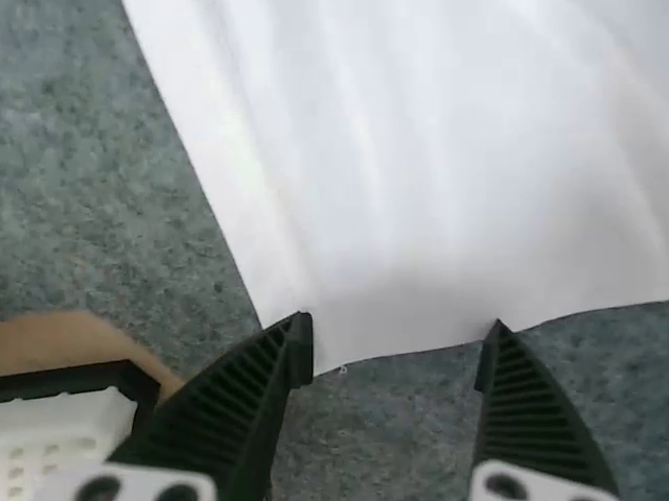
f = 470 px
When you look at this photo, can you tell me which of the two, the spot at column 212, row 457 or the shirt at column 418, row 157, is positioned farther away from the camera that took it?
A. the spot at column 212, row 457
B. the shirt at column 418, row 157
B.
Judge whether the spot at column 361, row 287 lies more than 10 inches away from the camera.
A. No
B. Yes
A.
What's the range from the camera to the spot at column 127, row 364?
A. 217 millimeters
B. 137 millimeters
B.
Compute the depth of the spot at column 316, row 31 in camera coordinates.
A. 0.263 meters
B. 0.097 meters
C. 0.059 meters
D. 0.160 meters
B.
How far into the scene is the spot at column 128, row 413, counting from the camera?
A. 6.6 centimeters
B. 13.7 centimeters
B.
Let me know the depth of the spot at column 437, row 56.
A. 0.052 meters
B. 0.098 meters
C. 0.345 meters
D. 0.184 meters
B.
